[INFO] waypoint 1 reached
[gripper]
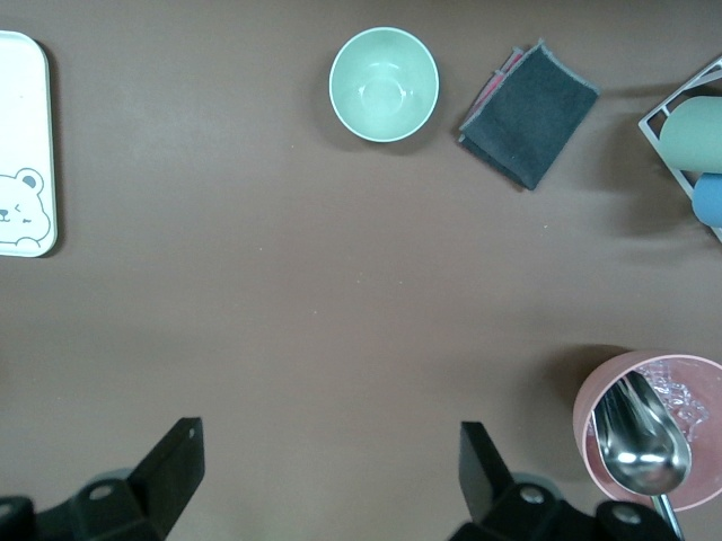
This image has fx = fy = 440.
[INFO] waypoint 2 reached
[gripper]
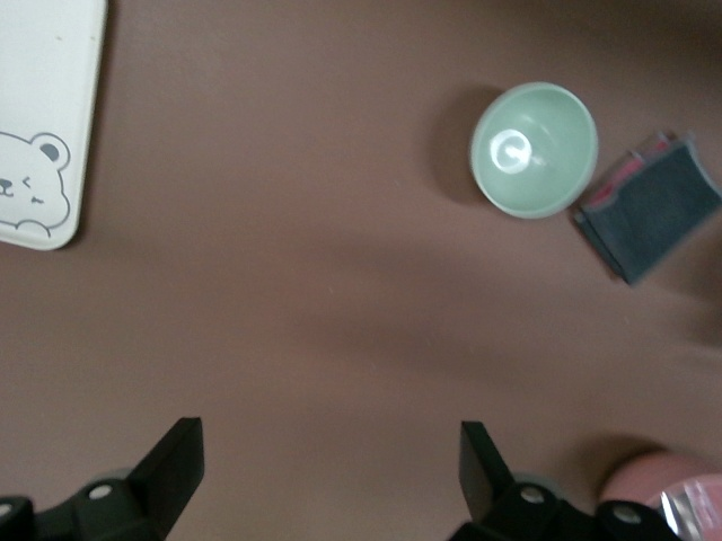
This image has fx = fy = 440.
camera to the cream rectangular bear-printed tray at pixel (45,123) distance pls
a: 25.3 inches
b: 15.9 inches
b: 15.9 inches
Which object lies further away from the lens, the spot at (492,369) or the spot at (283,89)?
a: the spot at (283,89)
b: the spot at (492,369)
b: the spot at (492,369)
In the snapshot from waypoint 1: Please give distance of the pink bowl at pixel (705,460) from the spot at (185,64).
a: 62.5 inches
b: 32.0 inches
b: 32.0 inches
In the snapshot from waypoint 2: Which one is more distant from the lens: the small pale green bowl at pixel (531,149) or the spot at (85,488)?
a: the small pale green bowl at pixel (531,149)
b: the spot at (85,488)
a: the small pale green bowl at pixel (531,149)
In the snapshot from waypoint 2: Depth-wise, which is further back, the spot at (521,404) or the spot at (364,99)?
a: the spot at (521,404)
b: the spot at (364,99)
a: the spot at (521,404)
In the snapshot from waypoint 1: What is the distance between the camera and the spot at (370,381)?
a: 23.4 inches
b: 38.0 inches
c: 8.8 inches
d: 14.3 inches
a: 23.4 inches
